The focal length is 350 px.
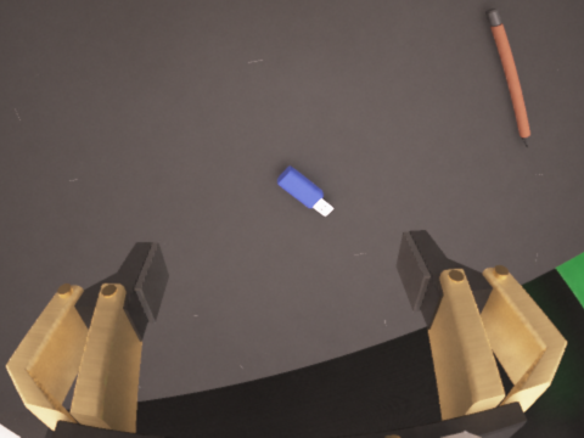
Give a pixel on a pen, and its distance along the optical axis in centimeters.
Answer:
(510, 73), 18.3 centimeters

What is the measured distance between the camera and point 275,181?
23.5 centimetres

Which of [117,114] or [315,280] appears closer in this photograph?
[117,114]

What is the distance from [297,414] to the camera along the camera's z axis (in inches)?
24.81

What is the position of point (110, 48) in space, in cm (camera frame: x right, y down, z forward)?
(-11.1, -10.5, 18.0)

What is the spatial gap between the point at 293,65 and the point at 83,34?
0.135 meters

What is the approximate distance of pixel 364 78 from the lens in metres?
0.196

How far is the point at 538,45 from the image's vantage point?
0.176 metres

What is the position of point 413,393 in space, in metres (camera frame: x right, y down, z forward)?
(0.217, 0.312, 0.555)

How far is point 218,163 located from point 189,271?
0.336ft

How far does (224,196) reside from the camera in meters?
0.241

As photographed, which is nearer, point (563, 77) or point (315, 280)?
point (563, 77)

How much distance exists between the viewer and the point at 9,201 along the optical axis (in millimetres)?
238

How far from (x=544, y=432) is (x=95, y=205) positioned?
650 millimetres

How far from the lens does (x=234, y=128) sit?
0.700 ft

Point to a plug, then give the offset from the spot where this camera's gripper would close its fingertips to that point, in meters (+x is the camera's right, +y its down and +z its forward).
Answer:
[304, 190], offset (0.011, -0.030, 0.116)

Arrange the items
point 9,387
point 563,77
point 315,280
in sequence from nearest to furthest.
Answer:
point 563,77 → point 315,280 → point 9,387

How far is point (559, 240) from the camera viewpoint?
0.269 metres

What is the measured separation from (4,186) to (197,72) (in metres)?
0.201
